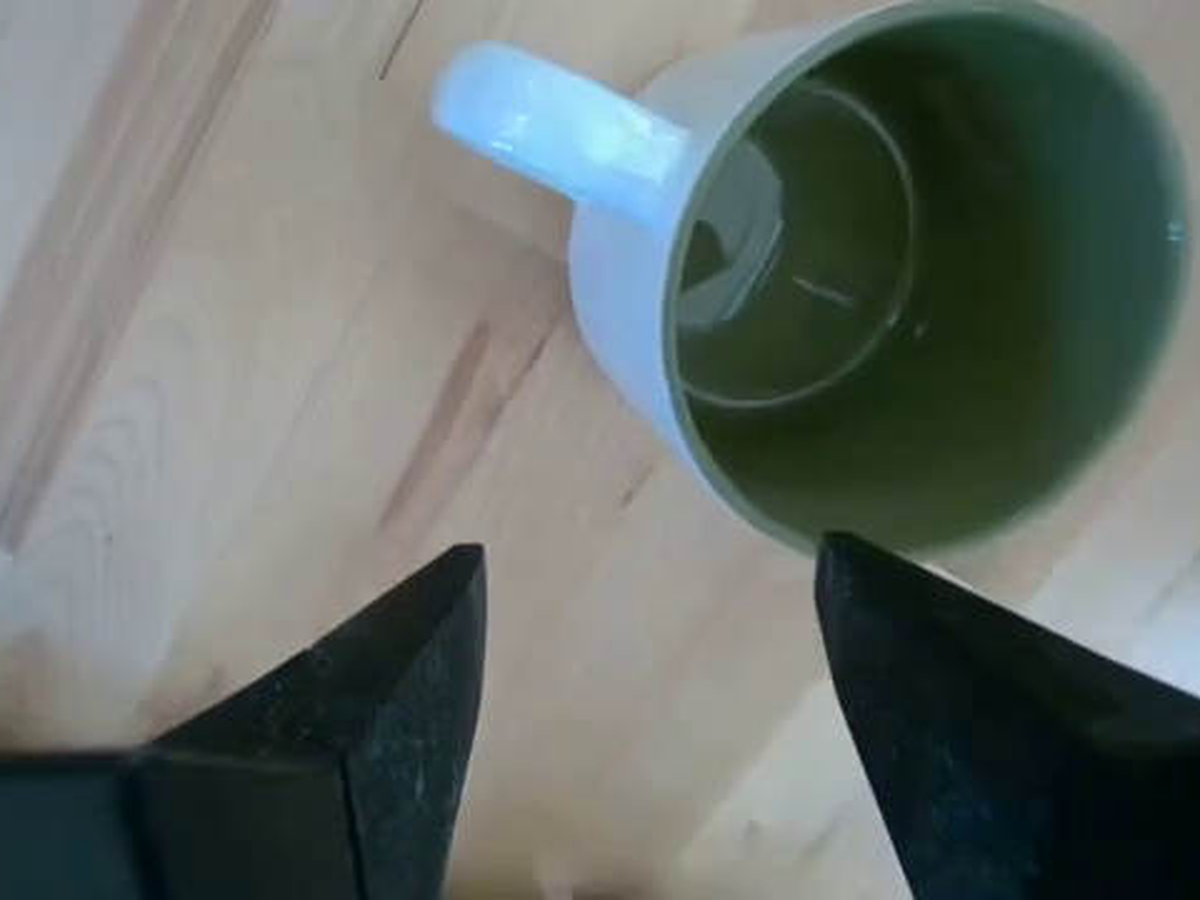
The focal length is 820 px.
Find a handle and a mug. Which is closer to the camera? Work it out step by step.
Handle: pixel (526, 111), depth: about 12.4 cm
Mug: pixel (881, 191), depth: about 20.8 cm
Compare the depths: 12.4 < 20.8
Closer to the camera: handle
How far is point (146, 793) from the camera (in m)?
0.036
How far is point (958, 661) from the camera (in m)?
0.073
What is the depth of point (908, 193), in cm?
20.7
